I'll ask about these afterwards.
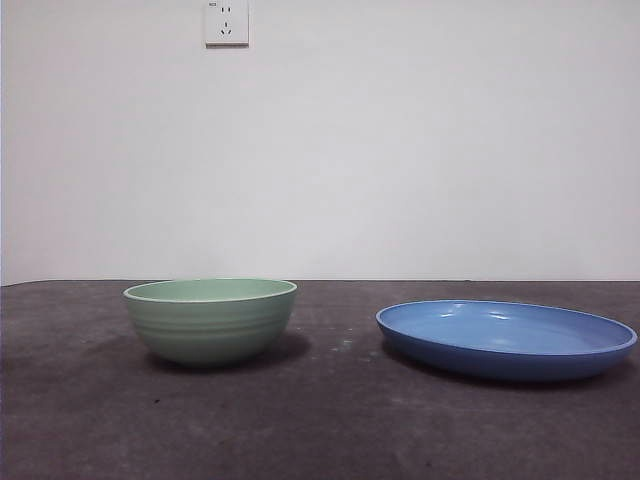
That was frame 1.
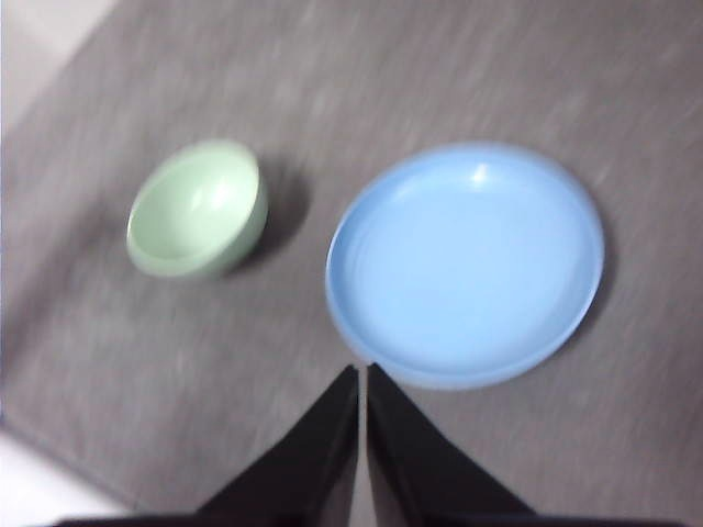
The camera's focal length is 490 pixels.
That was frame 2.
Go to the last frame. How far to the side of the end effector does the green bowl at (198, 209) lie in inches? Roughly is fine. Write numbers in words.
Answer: seven inches to the left
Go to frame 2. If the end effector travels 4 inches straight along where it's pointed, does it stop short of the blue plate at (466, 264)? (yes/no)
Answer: yes
